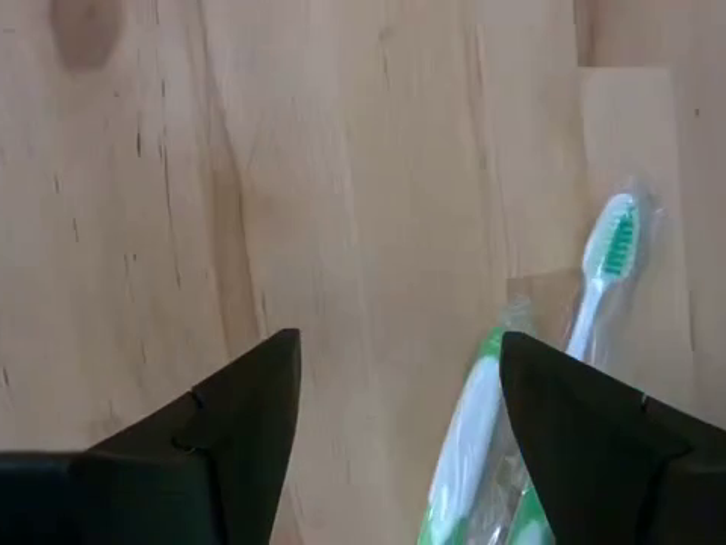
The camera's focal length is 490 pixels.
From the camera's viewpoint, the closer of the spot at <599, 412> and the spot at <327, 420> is the spot at <599, 412>.
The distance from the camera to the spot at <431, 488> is 16 centimeters.
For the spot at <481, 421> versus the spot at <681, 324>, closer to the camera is the spot at <481, 421>.
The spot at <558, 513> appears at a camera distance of 8 centimeters.
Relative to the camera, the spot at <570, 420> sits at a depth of 8 centimeters.
